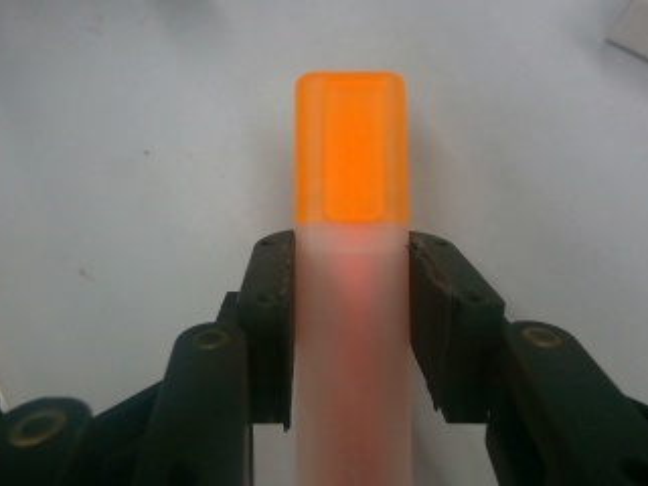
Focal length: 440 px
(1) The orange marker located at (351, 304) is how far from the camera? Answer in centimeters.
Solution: It's 8.5 centimeters away.
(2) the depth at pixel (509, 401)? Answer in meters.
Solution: 0.067 meters, roughly.
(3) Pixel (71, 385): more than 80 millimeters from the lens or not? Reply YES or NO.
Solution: YES
